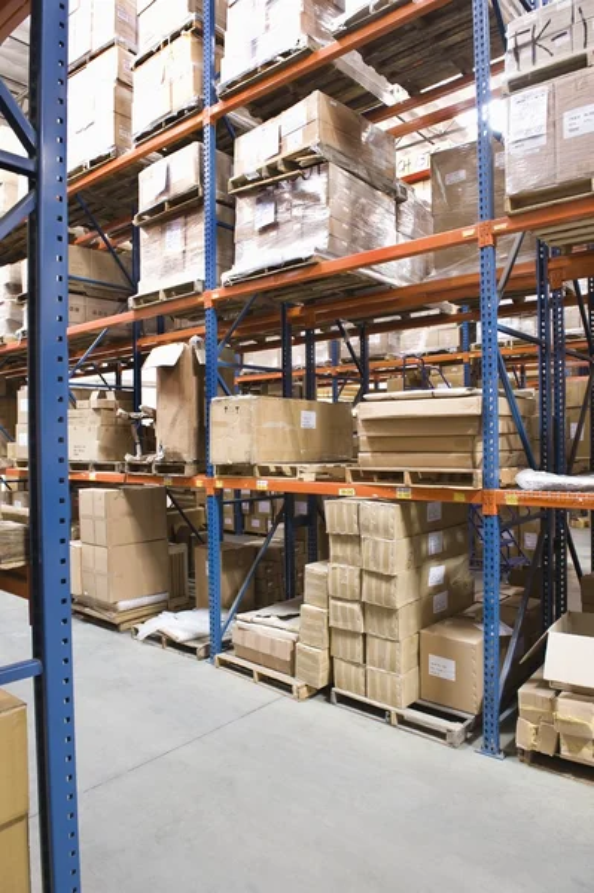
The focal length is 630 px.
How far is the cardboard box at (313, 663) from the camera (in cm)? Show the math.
Endpoints: (313, 646), (313, 688)
Physical span ≈ 31.8 cm
Span in the image = 688 − 646 = 42 px
Depth = focal length × physical span / span in the image = 630 × 31.8 / 42 = 477.0 cm
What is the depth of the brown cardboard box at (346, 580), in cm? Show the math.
Endpoints: (344, 565), (344, 600)
Physical span ≈ 25.8 cm
Span in the image = 600 − 565 = 35 px
Depth = focal length × physical span / span in the image = 630 × 25.8 / 35 = 464.4 cm
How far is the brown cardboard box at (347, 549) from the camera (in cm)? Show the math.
Endpoints: (345, 535), (345, 565)
Physical span ≈ 22.2 cm
Span in the image = 565 − 535 = 30 px
Depth = focal length × physical span / span in the image = 630 × 22.2 / 30 = 466.2 cm
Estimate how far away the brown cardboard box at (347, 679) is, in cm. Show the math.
Endpoints: (333, 658), (365, 696)
Physical span ≈ 36.2 cm
Span in the image = √((365 − 333)² + (696 − 658)²) = 50 px
Depth = focal length × physical span / span in the image = 630 × 36.2 / 50 = 456.1 cm
